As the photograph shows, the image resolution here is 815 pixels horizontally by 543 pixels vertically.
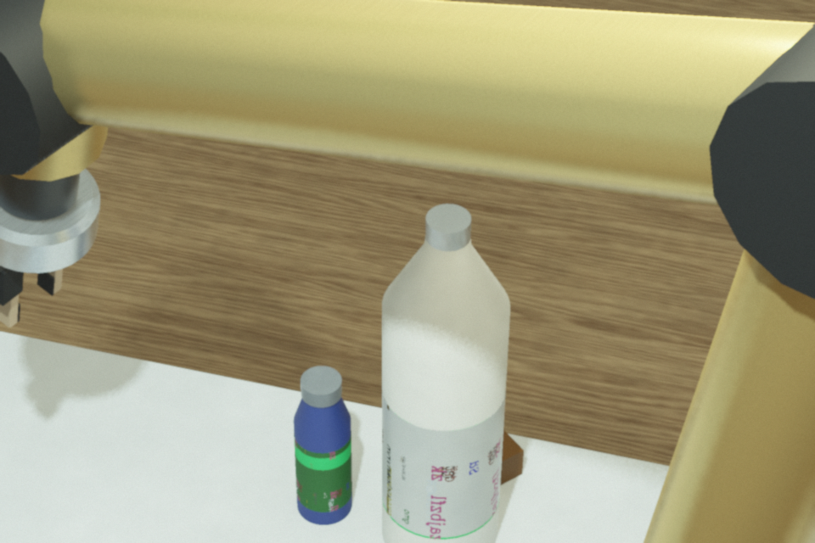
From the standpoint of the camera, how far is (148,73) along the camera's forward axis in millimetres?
1036

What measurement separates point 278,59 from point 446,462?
504 millimetres

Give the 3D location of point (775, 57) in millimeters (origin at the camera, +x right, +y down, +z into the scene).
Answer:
(149, -87, 810)

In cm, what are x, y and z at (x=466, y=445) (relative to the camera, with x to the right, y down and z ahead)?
(4.1, 12.2, 140.4)

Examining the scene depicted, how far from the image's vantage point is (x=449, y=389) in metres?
1.363

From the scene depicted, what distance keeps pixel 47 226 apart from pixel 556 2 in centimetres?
239.5

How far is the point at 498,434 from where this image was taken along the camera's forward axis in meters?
1.428

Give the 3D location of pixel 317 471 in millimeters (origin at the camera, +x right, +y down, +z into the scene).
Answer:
(-67, 149, 1488)

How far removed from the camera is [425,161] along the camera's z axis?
950 millimetres

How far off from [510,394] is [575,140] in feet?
6.403

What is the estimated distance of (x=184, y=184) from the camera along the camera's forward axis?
314.6cm

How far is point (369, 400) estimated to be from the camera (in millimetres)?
2797

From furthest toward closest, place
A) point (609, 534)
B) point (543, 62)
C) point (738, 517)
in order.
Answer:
point (609, 534) → point (738, 517) → point (543, 62)

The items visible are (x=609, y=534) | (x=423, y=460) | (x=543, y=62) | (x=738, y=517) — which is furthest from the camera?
(x=609, y=534)

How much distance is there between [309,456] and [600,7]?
2.168m

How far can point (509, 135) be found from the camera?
0.893 m

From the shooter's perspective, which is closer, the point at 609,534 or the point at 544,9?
the point at 544,9

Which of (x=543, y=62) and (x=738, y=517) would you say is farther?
(x=738, y=517)

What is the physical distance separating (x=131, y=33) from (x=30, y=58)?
0.233 feet

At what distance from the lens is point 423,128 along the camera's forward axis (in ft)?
3.036

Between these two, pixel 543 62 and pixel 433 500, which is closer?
pixel 543 62

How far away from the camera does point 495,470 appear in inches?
57.10

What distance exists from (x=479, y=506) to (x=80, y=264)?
1649 mm
